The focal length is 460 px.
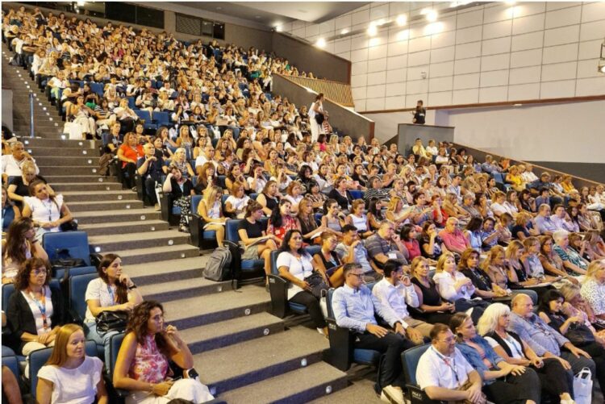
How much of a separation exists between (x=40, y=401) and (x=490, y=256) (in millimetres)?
4063

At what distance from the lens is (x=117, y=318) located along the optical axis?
2916 millimetres

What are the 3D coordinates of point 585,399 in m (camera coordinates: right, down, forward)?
(2.08, 1.45, 3.40)

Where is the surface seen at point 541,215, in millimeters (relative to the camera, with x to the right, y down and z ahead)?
(3540, 203, 6832)

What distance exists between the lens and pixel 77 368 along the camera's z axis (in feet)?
7.85

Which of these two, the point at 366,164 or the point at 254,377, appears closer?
the point at 254,377

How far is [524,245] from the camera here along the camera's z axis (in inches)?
209

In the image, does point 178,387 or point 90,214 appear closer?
point 178,387

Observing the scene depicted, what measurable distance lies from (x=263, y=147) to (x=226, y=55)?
288 inches

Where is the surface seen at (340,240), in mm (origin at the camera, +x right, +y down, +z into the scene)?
(419, 423, 5047)

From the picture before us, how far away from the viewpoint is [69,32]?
432 inches

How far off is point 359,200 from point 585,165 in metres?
7.21

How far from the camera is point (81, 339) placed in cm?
235

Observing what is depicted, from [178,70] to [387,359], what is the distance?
31.4 ft

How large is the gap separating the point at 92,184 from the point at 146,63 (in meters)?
5.91

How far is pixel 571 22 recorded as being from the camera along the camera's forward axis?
998 cm

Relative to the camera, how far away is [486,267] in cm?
466

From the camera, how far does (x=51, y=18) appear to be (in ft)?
37.2

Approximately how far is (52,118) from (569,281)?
7599 mm

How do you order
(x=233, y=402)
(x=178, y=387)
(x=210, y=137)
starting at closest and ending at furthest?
(x=178, y=387) → (x=233, y=402) → (x=210, y=137)

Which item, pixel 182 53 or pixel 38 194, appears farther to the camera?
pixel 182 53

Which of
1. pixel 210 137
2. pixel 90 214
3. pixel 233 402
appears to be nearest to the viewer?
pixel 233 402

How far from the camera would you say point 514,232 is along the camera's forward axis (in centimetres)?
641
